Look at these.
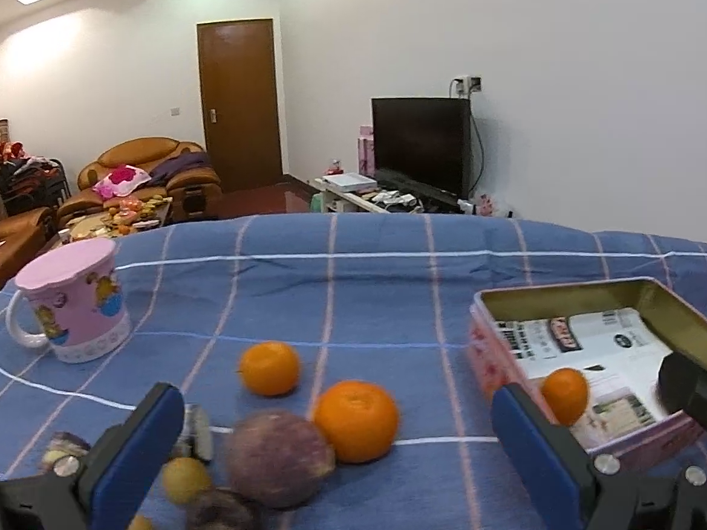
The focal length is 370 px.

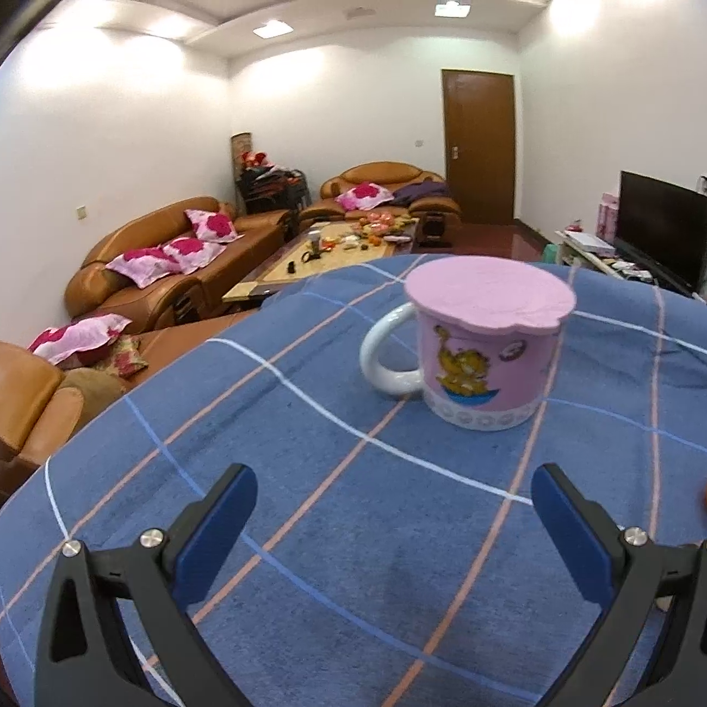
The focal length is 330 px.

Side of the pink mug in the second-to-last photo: left.
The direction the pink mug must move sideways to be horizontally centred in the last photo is left.
